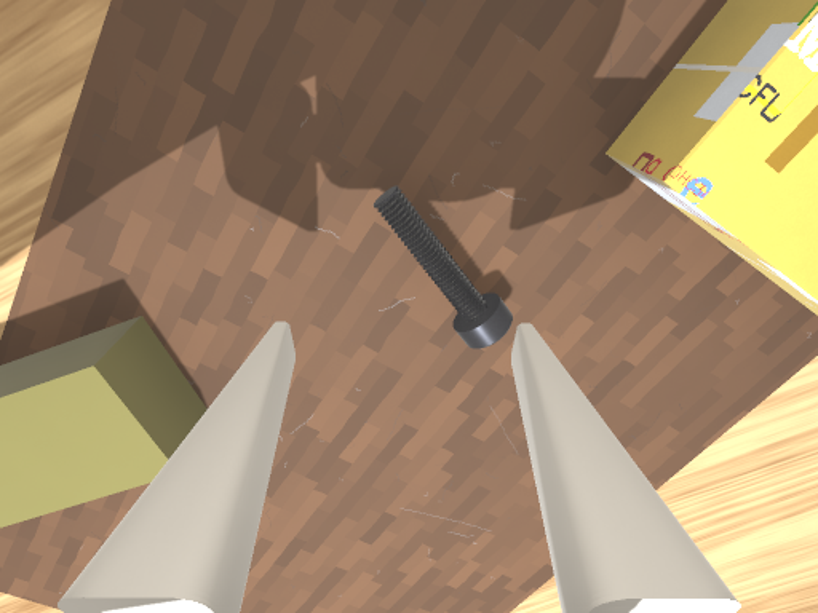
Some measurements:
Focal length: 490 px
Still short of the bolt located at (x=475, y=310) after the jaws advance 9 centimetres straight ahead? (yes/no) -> no
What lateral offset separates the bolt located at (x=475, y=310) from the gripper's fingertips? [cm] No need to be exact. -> right by 3 centimetres
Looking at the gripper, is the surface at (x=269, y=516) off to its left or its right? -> left
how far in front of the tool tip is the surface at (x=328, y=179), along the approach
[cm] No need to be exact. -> around 6 centimetres
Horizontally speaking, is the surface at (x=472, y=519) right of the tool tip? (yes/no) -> yes
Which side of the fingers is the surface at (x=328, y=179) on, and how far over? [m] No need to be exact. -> left by 0.03 metres
